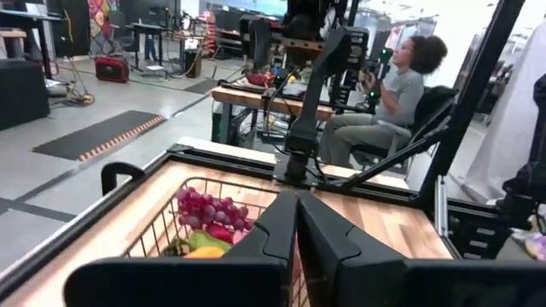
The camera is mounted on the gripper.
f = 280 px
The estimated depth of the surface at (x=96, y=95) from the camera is 368.0 cm.
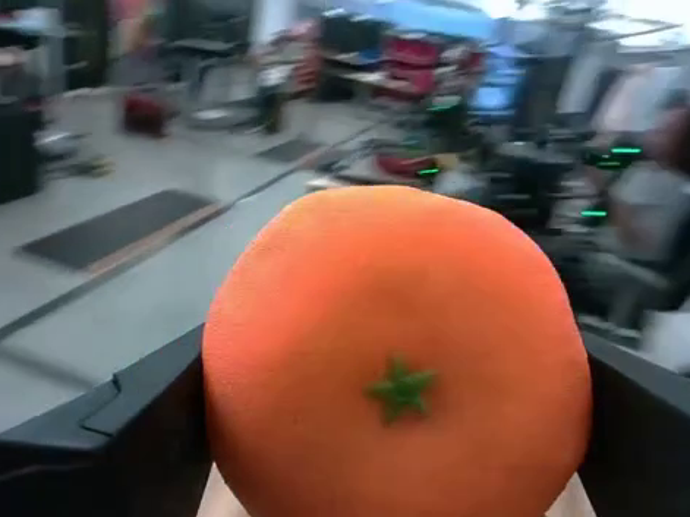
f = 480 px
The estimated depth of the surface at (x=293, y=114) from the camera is 558.8 cm.
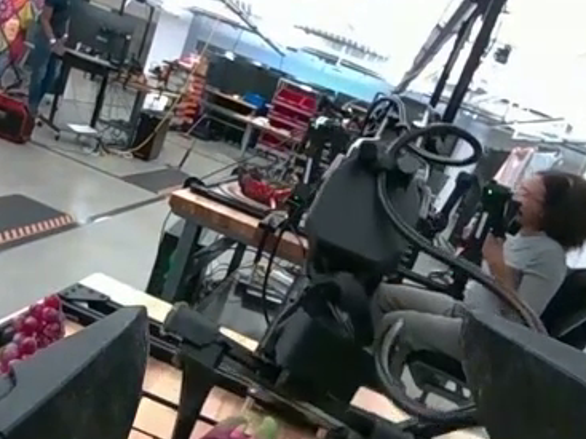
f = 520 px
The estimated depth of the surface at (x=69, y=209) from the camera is 344.4 cm.
